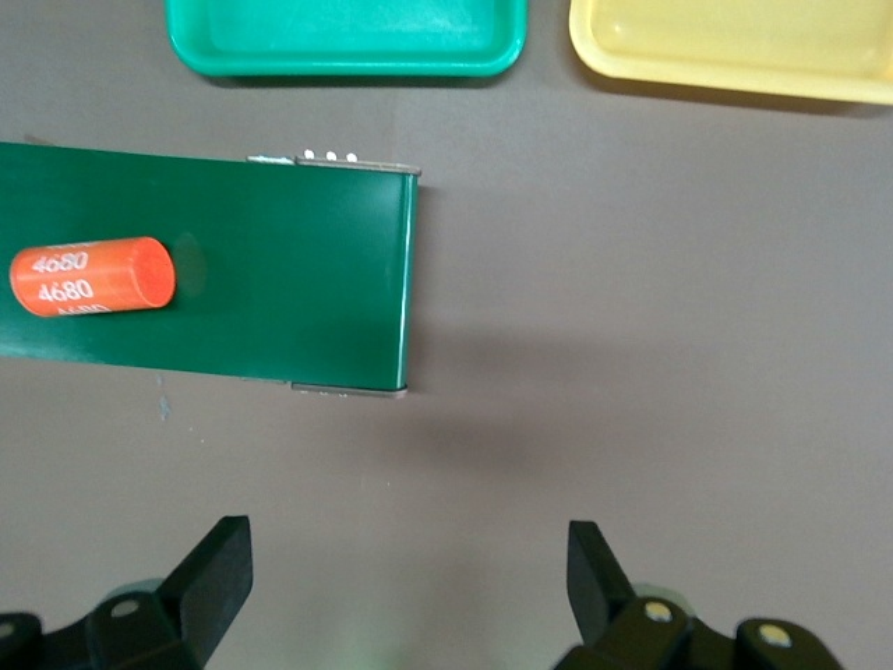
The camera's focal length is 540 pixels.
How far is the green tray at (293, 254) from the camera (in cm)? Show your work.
True span ~ 14.3 cm
Edge pixels: (196, 370), (208, 161)
Span in pixels = sqrt((208 - 196)**2 + (370 - 161)**2) = 209 px
Depth = focal length * true span / span in pixels = 540 * 14.3 / 209 = 36.9 cm
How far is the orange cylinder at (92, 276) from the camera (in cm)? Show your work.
True span ~ 4.4 cm
Edge pixels: (89, 242), (96, 311)
Span in pixels = sqrt((96 - 89)**2 + (311 - 242)**2) = 69 px
Depth = focal length * true span / span in pixels = 540 * 4.4 / 69 = 34.4 cm
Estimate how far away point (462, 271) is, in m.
0.433
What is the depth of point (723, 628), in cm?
49.9
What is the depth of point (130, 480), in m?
0.487
